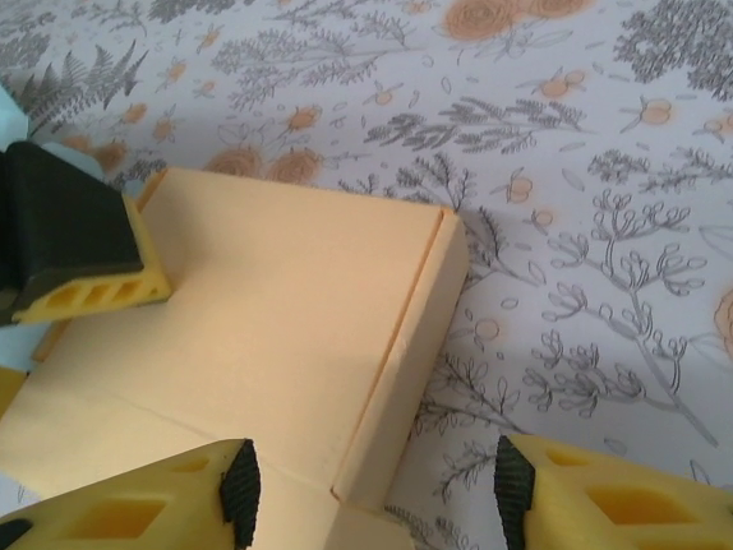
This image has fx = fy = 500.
Tell me whether pixel (471, 431) is closer to the camera than pixel (12, 38). Return JSON. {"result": true}
Along the camera's optical axis, how much farther is pixel (428, 423) than pixel (268, 549)? [centimetres] Return JSON. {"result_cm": 4.4}
What's the distance to pixel (625, 474) from the camera position? [centimetres] Return JSON. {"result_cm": 7.2}
How far does the camera sit from pixel (507, 59)? [centimetres] Return JSON. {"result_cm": 26.0}
Please verify whether the lens is less than 10 cm from pixel (245, 225). Return JSON. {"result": false}
Measure how far pixel (12, 38) and pixel (428, 423) are from each other. [centimetres] Return JSON. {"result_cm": 54.6}
